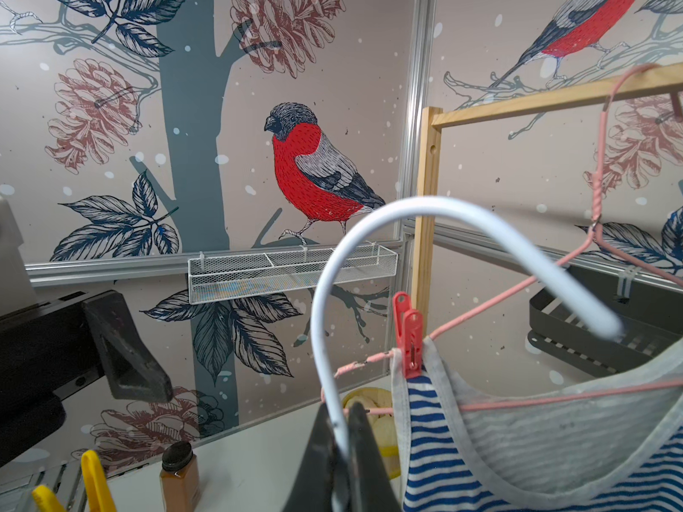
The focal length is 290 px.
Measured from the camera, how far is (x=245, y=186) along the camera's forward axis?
59.6 cm

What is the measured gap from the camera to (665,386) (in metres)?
0.243

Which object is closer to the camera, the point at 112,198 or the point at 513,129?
the point at 112,198

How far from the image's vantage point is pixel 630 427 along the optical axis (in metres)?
0.247

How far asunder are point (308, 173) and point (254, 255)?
0.699 feet

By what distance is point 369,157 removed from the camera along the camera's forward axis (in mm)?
718

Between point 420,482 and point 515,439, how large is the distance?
9.1 centimetres

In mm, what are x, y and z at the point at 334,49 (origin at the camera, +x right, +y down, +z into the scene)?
(-16, -416, 617)

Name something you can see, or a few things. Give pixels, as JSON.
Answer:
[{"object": "white hanger", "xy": [415, 208]}]

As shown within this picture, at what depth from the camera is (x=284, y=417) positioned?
678 mm

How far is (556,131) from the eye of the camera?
498mm

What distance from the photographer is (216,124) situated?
0.543 meters

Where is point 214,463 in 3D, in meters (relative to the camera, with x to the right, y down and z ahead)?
(-0.250, 0.380, 0.565)

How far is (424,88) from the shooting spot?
71.1 centimetres

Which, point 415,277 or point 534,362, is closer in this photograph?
point 415,277

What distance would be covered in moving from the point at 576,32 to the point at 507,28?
0.125 meters

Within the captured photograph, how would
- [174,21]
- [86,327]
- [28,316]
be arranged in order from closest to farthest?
1. [28,316]
2. [86,327]
3. [174,21]

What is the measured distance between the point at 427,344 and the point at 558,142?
491mm
